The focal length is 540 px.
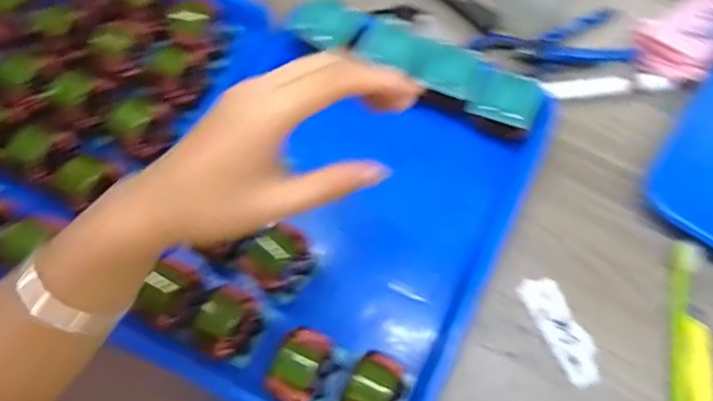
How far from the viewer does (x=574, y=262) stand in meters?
0.421

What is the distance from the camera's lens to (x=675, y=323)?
39.0 centimetres

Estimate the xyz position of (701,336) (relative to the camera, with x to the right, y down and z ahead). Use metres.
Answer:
(0.257, 0.101, 0.381)

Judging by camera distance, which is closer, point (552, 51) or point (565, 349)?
point (565, 349)

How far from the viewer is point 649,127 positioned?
0.462 meters

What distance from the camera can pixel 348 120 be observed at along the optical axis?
1.467ft

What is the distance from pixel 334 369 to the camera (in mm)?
391

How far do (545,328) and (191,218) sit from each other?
0.279m

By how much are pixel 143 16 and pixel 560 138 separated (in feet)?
1.198

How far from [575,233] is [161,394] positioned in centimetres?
41.3

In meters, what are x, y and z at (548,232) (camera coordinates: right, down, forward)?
(0.156, 0.026, 0.428)

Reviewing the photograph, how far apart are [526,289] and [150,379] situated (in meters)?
0.363

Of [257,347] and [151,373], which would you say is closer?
[257,347]

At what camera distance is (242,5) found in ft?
1.651

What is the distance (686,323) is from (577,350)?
0.279ft

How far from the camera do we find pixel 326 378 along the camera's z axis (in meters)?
0.390

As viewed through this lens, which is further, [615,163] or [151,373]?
[151,373]

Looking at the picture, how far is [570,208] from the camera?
425mm

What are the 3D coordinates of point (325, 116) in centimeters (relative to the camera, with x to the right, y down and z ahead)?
(-2.4, -6.7, 44.2)

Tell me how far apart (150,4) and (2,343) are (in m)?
0.307

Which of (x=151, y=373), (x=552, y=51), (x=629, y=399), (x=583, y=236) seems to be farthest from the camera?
(x=151, y=373)

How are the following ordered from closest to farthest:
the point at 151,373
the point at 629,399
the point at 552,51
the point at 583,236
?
the point at 629,399 < the point at 583,236 < the point at 552,51 < the point at 151,373

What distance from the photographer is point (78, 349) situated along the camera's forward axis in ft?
1.031
